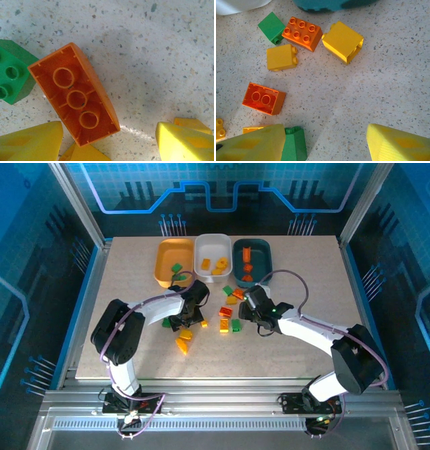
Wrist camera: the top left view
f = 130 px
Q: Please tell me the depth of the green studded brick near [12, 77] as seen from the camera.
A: 8.0 centimetres
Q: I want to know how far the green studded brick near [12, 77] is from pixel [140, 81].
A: 8.8 centimetres
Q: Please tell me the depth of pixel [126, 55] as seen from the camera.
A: 9.6 centimetres
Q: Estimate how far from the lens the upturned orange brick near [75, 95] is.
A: 9.0 centimetres
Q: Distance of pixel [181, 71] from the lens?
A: 9.8 centimetres
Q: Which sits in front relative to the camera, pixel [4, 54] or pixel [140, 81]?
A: pixel [4, 54]
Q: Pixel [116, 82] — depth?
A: 10.2 centimetres
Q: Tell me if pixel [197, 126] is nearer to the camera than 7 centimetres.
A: no
